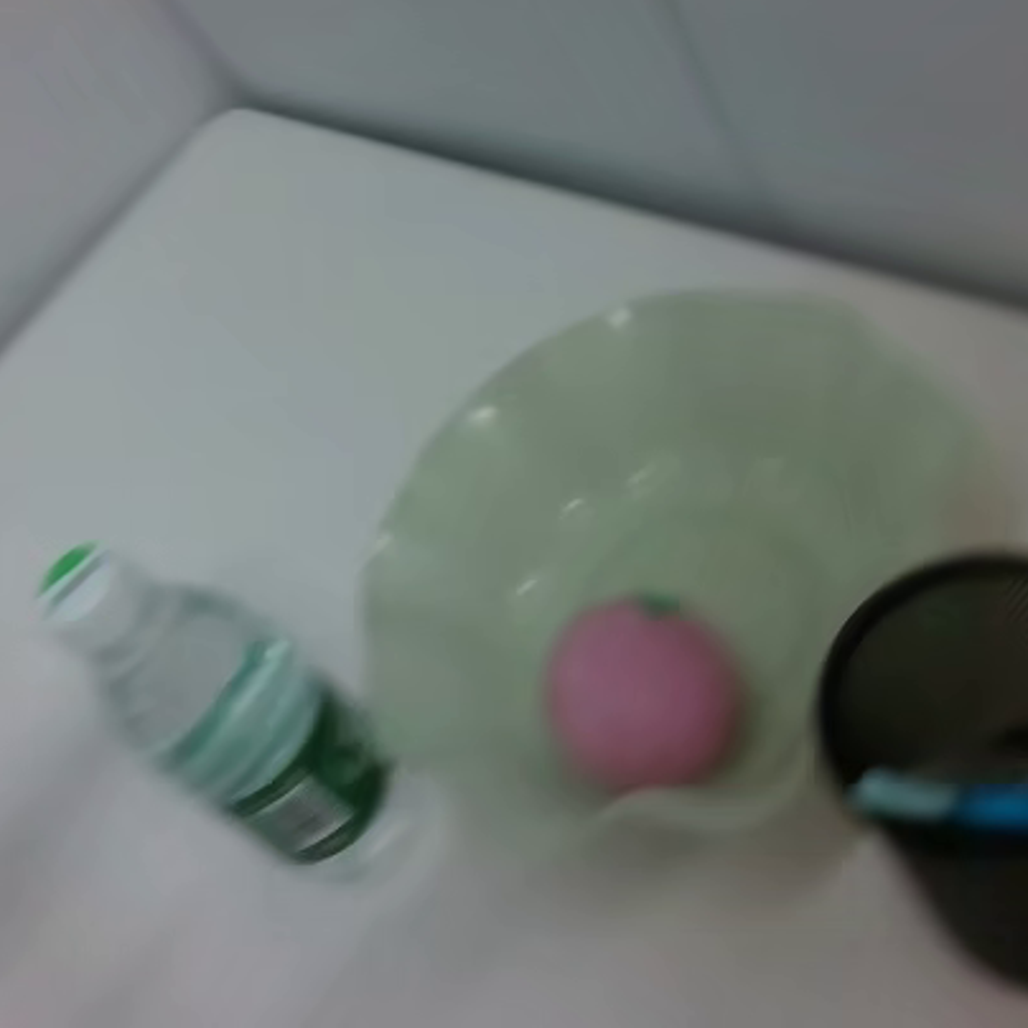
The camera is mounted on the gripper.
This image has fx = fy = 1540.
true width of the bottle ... 58 millimetres
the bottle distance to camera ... 496 millimetres
